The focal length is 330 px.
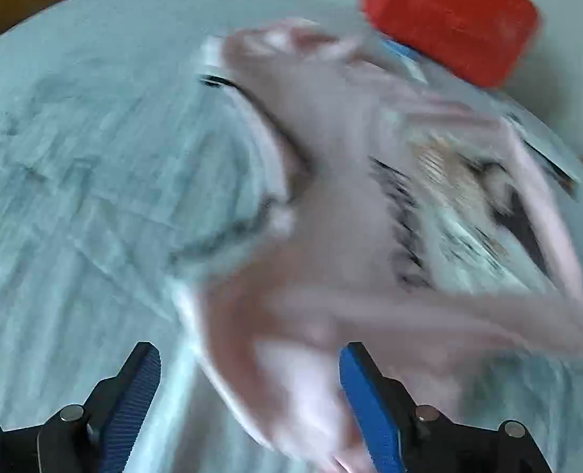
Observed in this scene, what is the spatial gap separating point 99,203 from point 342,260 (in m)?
0.18

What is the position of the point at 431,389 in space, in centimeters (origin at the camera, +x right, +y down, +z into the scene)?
(9.6, 9.9, 18.7)

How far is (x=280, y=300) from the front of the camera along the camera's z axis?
188 millimetres

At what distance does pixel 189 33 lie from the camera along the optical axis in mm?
349

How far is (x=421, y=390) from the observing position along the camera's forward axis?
0.18m

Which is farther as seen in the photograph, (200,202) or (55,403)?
(200,202)

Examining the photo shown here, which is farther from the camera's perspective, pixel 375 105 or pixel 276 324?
pixel 375 105

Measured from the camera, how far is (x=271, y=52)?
33.0cm

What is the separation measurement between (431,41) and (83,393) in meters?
0.63

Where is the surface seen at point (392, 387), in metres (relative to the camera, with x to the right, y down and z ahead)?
(0.031, 0.043, 0.085)

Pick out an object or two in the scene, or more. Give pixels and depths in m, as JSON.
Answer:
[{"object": "pink t-shirt", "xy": [354, 231], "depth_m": 0.235}, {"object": "pale blue striped sheet", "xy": [31, 236], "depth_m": 0.173}, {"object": "black-trimmed neckline", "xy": [238, 93], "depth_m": 0.271}, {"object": "printed panel", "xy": [471, 204], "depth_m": 0.306}]

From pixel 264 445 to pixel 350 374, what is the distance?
0.321ft

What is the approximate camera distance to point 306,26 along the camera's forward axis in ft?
1.30

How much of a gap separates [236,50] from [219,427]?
1.140 ft

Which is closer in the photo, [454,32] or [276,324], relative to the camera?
[276,324]

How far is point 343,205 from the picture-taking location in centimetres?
24.4

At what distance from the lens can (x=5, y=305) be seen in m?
0.14

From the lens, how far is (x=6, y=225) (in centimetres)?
16.9
